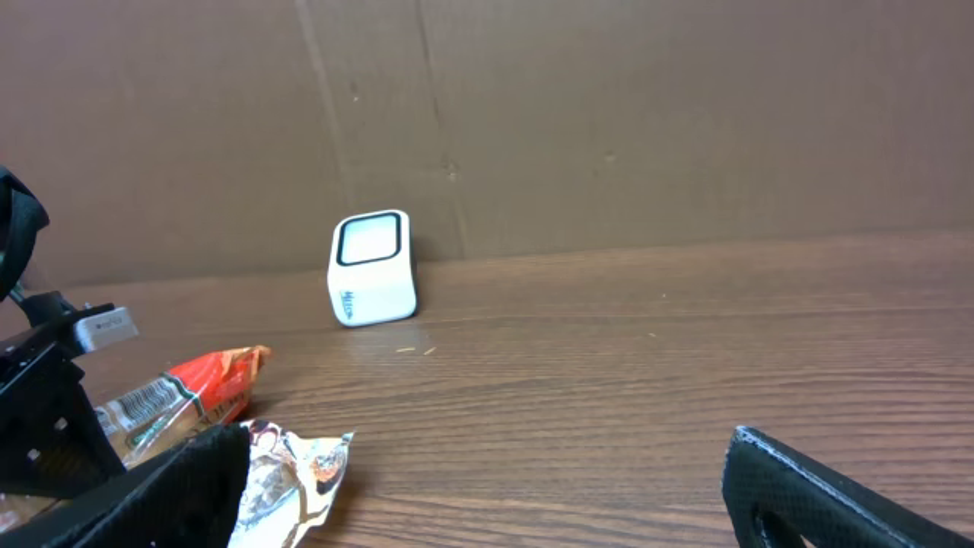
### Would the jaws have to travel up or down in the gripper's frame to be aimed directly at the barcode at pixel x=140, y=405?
Shift down.

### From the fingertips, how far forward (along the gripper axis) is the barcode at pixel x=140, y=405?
Estimated 0.202 m.

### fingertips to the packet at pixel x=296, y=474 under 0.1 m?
No.

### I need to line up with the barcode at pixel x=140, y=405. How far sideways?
Close to 0.244 m left.

